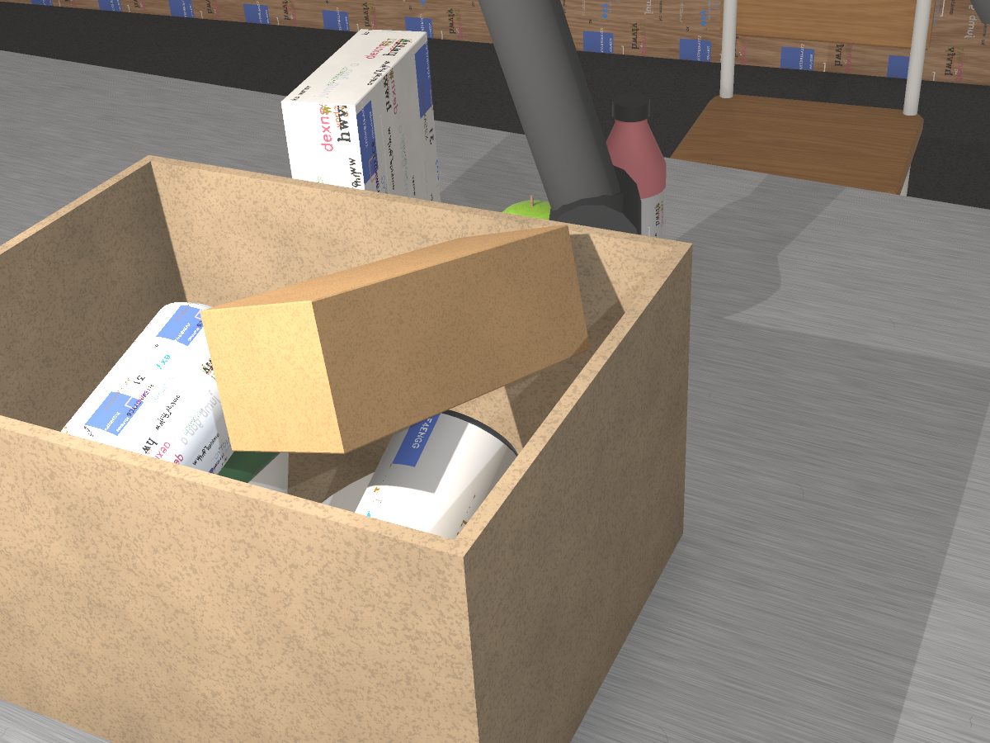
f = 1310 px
farthest of the box near (x=393, y=340) and the spot at pixel (x=282, y=457) ... The spot at pixel (x=282, y=457)
the spot at pixel (x=828, y=430) depth from viewpoint ... 98 cm
depth at the spot at pixel (x=117, y=390) ... 72 cm
depth diff the spot at pixel (x=623, y=73) - the spot at pixel (x=65, y=644) ... 352 cm
depth to the spot at pixel (x=112, y=563) ... 66 cm
